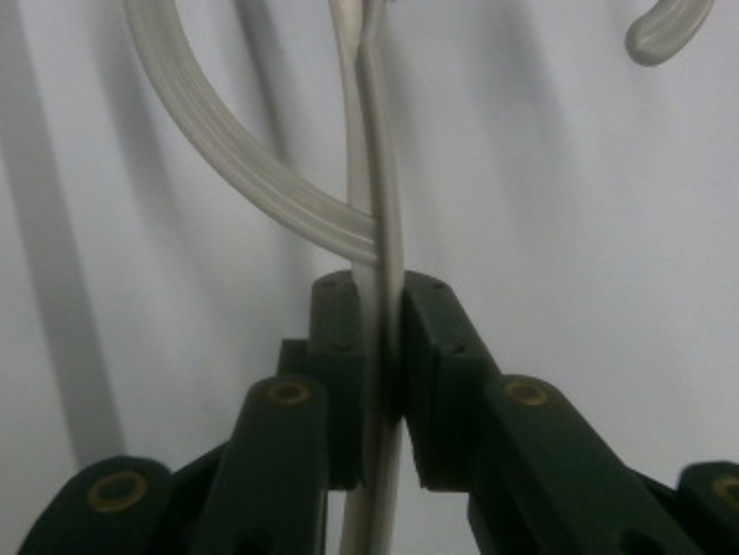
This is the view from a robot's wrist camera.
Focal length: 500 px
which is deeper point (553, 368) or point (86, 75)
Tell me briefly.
Point (553, 368) is further away.
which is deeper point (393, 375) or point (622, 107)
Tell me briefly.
Point (622, 107) is further away.
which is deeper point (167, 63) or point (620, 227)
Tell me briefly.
Point (620, 227) is further away.
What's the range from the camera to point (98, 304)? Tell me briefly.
119 millimetres, roughly.
